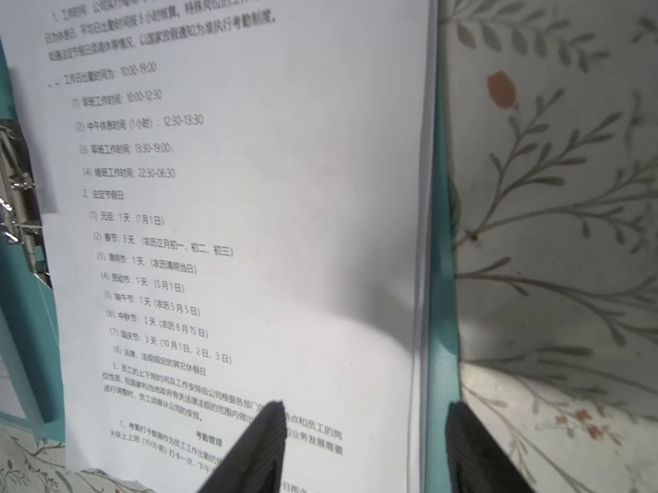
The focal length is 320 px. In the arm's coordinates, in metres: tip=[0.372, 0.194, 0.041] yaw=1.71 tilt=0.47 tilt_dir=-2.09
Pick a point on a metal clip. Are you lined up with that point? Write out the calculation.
Metal clip: pixel (0, 147)
Spot straight below the gripper: (391, 369)
Error right in the image ≈ -0.193 m
Error up in the image ≈ 0.079 m
Image right, in the arm's axes = (cos(yaw), sin(yaw)) = (cos(1.71), sin(1.71)) = (-0.139, 0.990)
Image up, in the arm's axes = (-sin(yaw), cos(yaw)) = (-0.990, -0.139)
Move = error right * image right + error up * image up = -0.193 * (-0.139, 0.990) + 0.079 * (-0.990, -0.139) = (-0.051, -0.202) m
Goal = tip + move = (0.372, 0.194) + (-0.051, -0.202) = (0.321, -0.008) m
Distance to move = sqrt((-0.051)^2 + (-0.202)^2) = 0.208 m
Lined up (within 0.02 m)? 0.208 >= 0.02, so no
